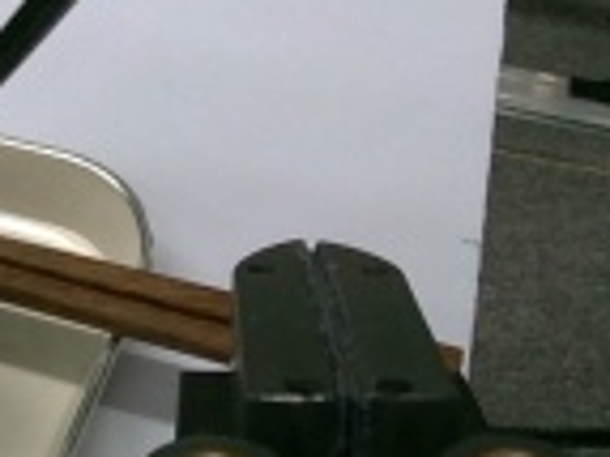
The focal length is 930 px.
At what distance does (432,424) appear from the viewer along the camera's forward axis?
7.8 centimetres

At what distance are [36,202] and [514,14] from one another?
1223mm

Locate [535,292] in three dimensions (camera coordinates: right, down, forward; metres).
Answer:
(0.249, 0.071, 1.035)

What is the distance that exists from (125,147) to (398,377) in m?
0.166

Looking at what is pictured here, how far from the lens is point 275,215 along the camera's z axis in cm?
22.5

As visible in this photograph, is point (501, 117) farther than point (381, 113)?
Yes

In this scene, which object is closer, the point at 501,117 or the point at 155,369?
the point at 155,369

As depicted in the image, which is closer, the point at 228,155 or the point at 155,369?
the point at 155,369

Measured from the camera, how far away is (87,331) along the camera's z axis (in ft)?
0.633

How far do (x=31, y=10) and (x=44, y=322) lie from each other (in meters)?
0.086

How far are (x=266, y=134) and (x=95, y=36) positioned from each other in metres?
0.061

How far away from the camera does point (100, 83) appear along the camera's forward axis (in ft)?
0.816

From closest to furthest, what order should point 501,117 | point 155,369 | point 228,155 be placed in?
1. point 155,369
2. point 228,155
3. point 501,117

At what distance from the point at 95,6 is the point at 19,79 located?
3.7 centimetres

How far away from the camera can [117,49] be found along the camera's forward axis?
25.9 cm

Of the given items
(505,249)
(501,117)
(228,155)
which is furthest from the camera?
(501,117)

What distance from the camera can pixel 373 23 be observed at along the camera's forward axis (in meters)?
0.277

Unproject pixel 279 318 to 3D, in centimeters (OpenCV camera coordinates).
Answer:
(-0.3, 0.9, 9.2)

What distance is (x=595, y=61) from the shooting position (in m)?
1.293

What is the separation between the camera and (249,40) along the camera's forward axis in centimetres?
26.6

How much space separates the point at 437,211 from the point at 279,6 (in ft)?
0.284

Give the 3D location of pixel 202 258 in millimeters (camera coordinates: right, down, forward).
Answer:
(-24, 7, 214)

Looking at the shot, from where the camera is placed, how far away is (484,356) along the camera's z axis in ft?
3.195
